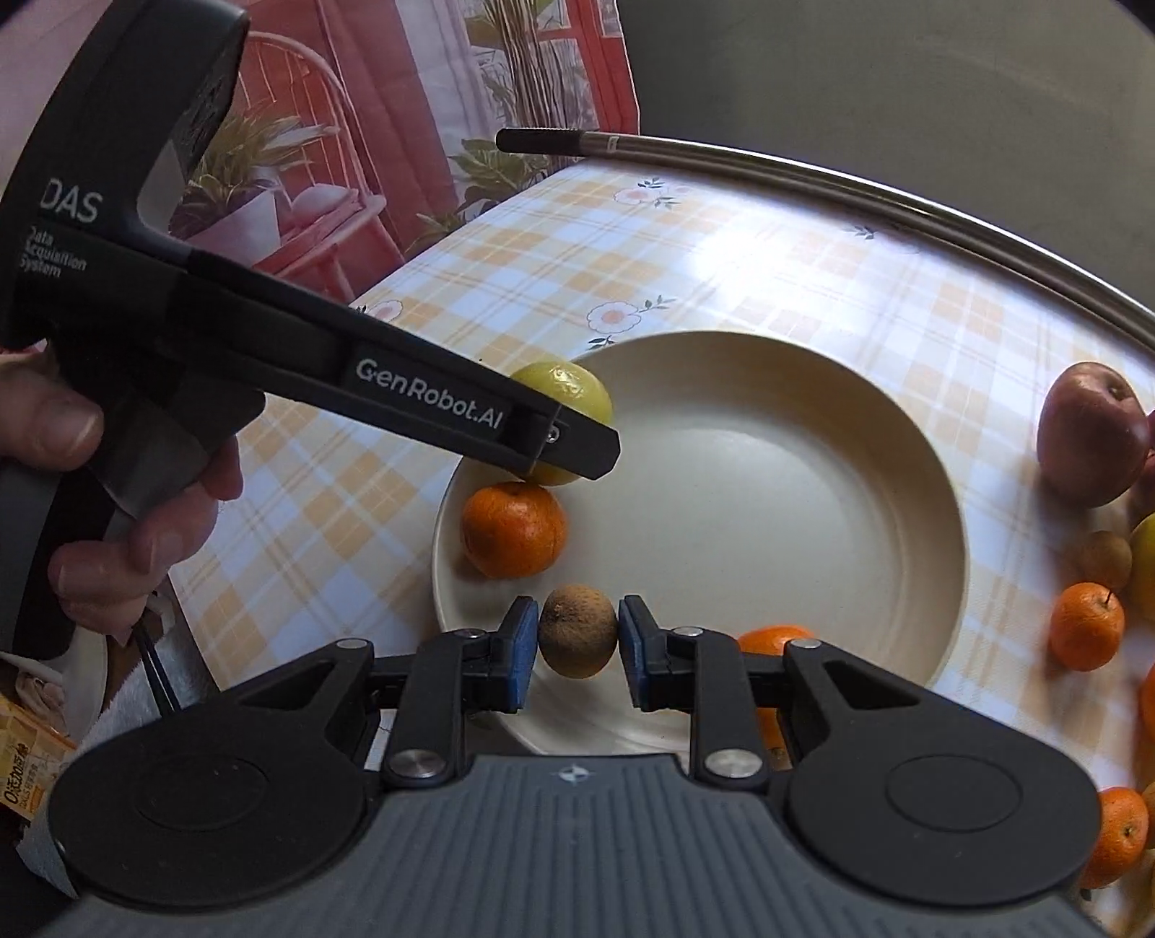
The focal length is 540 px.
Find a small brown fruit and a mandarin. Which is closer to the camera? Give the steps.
Small brown fruit: pixel (579, 623), depth ~ 13.0 cm
Mandarin: pixel (515, 525), depth ~ 18.0 cm
Depths: 13.0 < 18.0
Answer: small brown fruit
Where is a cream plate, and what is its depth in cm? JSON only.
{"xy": [767, 490], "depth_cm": 20.9}
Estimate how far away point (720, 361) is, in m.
0.235
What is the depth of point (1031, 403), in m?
0.210
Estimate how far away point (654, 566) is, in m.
0.199
